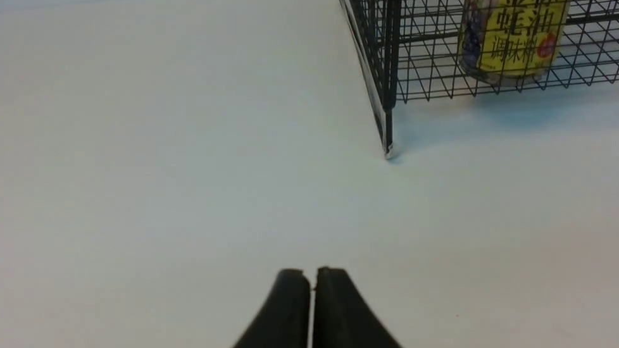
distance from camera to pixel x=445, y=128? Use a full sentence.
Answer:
From the viewpoint of this photo, pixel x=445, y=128 is 360 millimeters away.
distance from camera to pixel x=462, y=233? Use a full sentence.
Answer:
From the viewpoint of this photo, pixel x=462, y=233 is 292 millimeters away.
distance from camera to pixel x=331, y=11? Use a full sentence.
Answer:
From the viewpoint of this photo, pixel x=331, y=11 is 492 millimeters away.
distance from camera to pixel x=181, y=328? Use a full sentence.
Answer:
From the viewpoint of this photo, pixel x=181, y=328 is 255 millimeters away.
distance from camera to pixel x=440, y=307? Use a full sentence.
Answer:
From the viewpoint of this photo, pixel x=440, y=307 is 259 millimeters away.
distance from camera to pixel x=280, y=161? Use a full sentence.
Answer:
From the viewpoint of this photo, pixel x=280, y=161 is 340 millimeters away.
